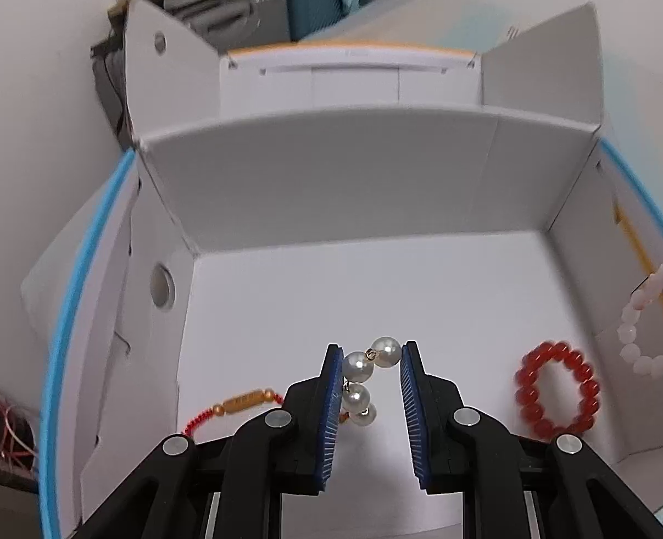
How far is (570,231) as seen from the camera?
0.24 meters

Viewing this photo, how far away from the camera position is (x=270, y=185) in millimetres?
227

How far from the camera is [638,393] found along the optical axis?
0.501ft

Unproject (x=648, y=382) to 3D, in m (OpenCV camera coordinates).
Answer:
(0.213, 0.077, 0.143)

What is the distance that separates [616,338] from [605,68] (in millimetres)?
981

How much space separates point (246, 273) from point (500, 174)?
0.695 feet

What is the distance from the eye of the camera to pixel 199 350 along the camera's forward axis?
0.760 ft

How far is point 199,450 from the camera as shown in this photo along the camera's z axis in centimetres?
6.9

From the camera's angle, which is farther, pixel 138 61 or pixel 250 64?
pixel 250 64

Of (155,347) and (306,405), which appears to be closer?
(306,405)

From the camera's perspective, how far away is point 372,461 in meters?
0.18

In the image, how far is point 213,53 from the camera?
0.33 meters

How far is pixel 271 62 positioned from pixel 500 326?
38.9cm

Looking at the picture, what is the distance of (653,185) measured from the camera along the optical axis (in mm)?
335

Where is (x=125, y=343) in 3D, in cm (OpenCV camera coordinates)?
(-11.9, 4.1, 16.5)

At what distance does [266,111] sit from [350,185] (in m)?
0.08

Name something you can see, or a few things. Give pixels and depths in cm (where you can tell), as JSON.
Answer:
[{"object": "red bead bracelet", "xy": [556, 387]}, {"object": "red cord bracelet", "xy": [240, 404]}, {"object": "open white box", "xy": [361, 189], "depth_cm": 23.5}]

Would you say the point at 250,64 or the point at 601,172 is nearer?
the point at 601,172
